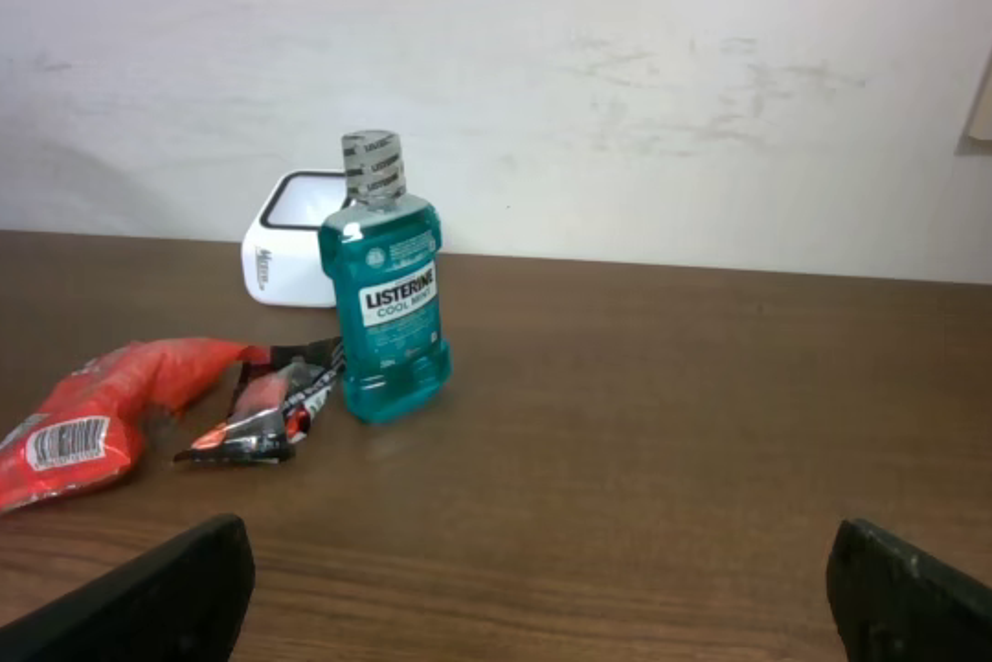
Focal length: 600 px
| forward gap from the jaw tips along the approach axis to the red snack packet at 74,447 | 16.8 cm |
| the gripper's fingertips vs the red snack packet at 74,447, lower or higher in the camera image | Lower |
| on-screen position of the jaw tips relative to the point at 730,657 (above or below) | Above |
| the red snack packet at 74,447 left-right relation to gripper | Left |
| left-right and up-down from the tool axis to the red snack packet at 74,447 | 23.0 cm left and 10.4 cm down |
